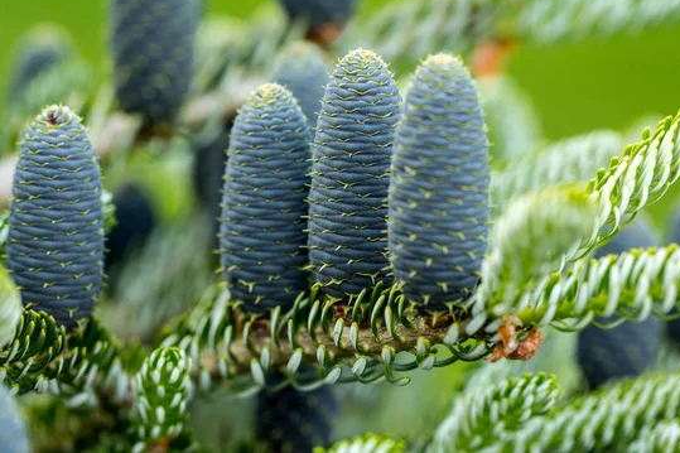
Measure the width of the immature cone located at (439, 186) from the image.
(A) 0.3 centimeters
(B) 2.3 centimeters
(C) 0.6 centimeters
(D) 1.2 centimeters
B
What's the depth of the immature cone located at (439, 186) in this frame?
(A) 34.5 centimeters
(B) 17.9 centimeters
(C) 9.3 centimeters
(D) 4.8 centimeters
A
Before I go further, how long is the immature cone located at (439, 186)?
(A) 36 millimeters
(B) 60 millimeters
B
